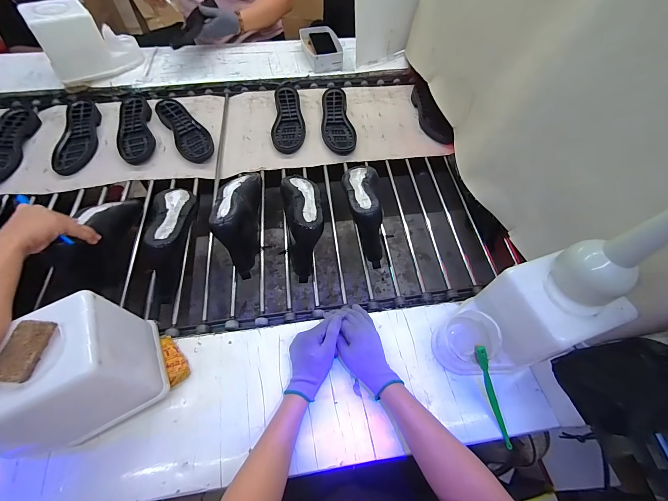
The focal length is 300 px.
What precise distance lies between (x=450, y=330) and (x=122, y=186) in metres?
0.863

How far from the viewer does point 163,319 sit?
592 millimetres

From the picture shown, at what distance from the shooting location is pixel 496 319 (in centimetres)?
51.4

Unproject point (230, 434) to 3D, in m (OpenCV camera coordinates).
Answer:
(-0.163, 0.292, 0.480)

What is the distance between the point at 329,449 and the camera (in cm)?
47.3

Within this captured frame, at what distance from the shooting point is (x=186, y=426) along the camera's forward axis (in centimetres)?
48.6

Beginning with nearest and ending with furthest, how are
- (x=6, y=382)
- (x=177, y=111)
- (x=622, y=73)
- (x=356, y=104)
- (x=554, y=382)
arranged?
(x=6, y=382)
(x=622, y=73)
(x=554, y=382)
(x=177, y=111)
(x=356, y=104)

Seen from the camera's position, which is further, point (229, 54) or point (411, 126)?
point (229, 54)

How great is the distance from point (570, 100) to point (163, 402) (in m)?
0.823

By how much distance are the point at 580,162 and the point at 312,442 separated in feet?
2.041

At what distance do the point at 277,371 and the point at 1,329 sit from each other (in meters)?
0.368

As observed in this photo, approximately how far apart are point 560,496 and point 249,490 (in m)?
0.995

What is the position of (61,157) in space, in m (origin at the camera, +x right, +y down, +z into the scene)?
(-0.735, -0.252, 0.817)

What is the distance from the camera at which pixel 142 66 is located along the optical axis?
1025 mm

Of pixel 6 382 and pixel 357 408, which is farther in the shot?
pixel 357 408

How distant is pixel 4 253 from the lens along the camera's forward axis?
0.411 meters

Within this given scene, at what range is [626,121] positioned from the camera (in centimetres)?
42.4

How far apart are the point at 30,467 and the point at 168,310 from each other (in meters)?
0.285

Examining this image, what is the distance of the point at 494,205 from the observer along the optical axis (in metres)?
0.646

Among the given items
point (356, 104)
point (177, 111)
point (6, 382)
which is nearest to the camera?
point (6, 382)

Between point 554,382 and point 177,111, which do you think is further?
point 177,111

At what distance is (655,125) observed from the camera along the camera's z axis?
393mm

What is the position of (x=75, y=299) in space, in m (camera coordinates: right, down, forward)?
(-0.348, 0.066, 0.407)
